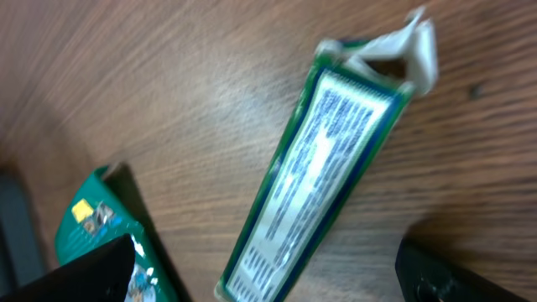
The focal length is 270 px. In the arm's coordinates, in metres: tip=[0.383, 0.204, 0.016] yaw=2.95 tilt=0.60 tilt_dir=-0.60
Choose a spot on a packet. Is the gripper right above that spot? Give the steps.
Packet: pixel (97, 221)
Spot straight below the gripper: (301, 218)
Gap right in the image ≈ -0.155 m
Gap up in the image ≈ -0.038 m
Image right, in the arm's axes = (cos(yaw), sin(yaw)) = (cos(2.95), sin(2.95)) = (-0.982, 0.190)
Image up, in the arm's axes = (-sin(yaw), cos(yaw)) = (-0.190, -0.982)
Move = gap right × image right + gap up × image up = -0.155 × (-0.982, 0.190) + (-0.038) × (-0.190, -0.982) = (0.159, 0.008) m
Target = tip + move = (0.383, 0.204) + (0.159, 0.008) = (0.542, 0.212) m
Length of the move = √(0.159² + 0.008²) = 0.159 m
Lined up (within 0.02 m)? 0.159 ≥ 0.02, so no
